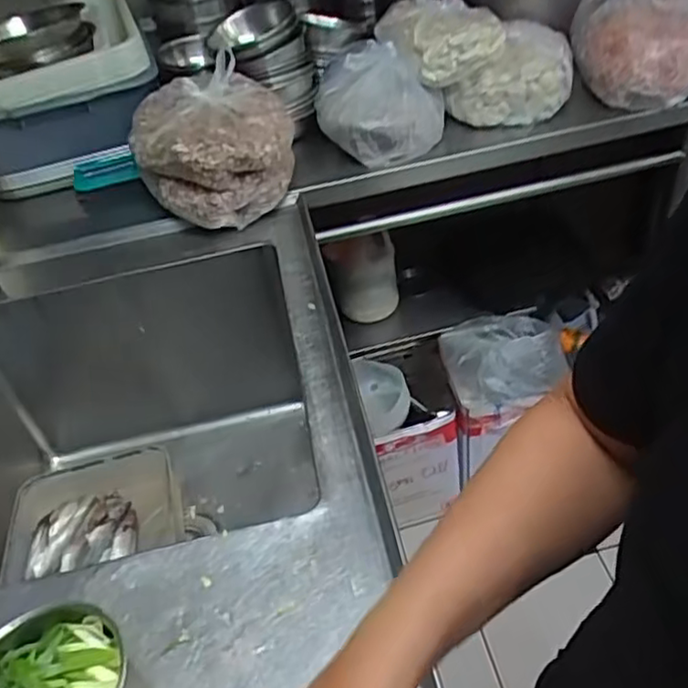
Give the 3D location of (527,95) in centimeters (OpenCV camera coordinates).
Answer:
(30.8, -41.6, 111.4)

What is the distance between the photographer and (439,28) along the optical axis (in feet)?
3.591

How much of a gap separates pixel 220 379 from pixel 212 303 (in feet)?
0.588

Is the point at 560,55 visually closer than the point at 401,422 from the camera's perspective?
Yes

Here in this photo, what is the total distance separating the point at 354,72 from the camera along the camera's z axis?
1.115 m

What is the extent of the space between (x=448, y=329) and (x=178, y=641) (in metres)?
1.035

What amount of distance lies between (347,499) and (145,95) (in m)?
0.812

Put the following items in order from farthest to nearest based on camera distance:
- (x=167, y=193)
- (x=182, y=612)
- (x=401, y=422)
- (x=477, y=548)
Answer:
1. (x=401, y=422)
2. (x=167, y=193)
3. (x=182, y=612)
4. (x=477, y=548)

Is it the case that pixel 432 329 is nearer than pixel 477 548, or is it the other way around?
pixel 477 548

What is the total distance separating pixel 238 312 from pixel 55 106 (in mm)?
473

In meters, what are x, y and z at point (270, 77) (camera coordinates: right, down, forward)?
(-0.122, -0.442, 1.103)

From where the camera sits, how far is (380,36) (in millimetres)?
1177

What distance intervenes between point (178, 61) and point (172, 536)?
2.753 ft

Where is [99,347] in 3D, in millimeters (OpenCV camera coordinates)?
(-399, 5, 1084)

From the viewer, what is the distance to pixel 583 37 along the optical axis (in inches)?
44.84

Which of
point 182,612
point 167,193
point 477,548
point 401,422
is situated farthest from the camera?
point 401,422

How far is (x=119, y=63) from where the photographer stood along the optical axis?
44.28 inches

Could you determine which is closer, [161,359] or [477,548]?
[477,548]

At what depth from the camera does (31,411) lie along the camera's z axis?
1118mm

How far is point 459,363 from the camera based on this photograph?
1.393m

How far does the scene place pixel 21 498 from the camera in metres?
1.041

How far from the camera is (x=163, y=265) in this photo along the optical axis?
102.0 centimetres

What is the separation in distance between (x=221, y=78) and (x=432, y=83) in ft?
1.144
